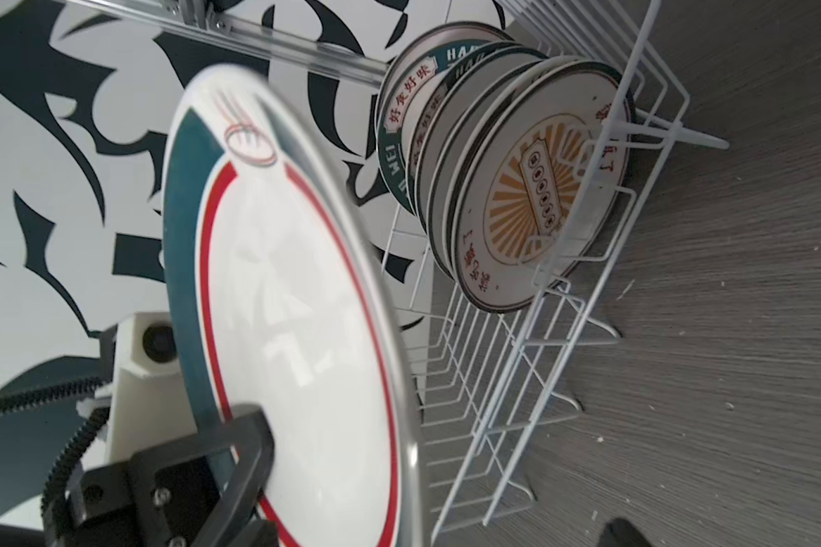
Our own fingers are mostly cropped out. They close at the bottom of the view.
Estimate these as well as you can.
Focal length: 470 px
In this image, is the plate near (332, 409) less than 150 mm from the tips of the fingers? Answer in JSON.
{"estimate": true}

